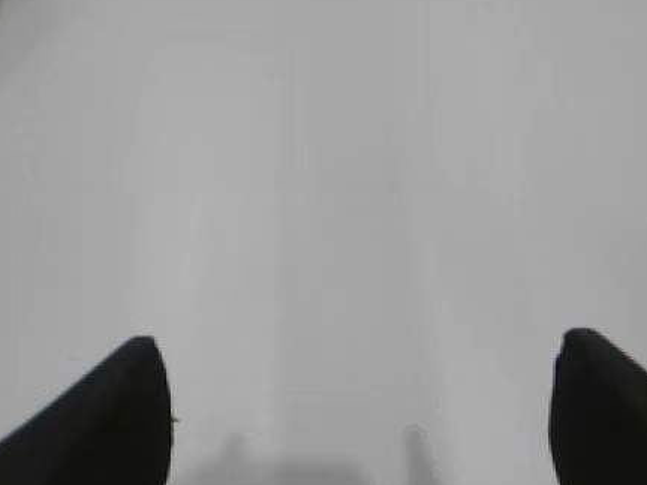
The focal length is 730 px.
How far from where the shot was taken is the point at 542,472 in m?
0.262

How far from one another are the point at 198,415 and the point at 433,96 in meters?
0.190

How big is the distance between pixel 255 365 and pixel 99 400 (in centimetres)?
19.7

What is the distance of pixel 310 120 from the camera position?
0.359 meters

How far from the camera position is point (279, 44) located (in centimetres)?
39.0

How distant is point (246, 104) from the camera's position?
368mm

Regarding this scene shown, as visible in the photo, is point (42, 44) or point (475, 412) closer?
point (475, 412)

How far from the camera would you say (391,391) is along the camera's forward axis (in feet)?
0.925

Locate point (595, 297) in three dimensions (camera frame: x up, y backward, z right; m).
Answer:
(-0.023, -0.298, 0.112)

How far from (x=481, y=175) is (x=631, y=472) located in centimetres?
25.4

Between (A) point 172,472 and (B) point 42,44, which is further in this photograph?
(B) point 42,44

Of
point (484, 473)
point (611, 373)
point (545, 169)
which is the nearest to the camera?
point (611, 373)

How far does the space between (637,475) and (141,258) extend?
261mm

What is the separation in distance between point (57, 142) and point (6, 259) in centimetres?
6.5

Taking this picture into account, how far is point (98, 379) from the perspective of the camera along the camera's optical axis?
4.04 inches

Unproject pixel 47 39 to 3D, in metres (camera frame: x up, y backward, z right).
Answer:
(0.107, -0.401, -0.145)

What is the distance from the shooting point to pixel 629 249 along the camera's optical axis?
30.9 cm

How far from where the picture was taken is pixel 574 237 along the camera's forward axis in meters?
0.314

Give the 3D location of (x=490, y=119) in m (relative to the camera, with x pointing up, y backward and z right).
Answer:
(0.060, -0.354, 0.081)

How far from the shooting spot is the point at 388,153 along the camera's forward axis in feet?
1.134

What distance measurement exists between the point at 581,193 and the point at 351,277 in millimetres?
113

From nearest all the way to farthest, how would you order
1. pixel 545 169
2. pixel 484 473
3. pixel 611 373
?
1. pixel 611 373
2. pixel 484 473
3. pixel 545 169

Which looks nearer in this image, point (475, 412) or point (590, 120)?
point (475, 412)
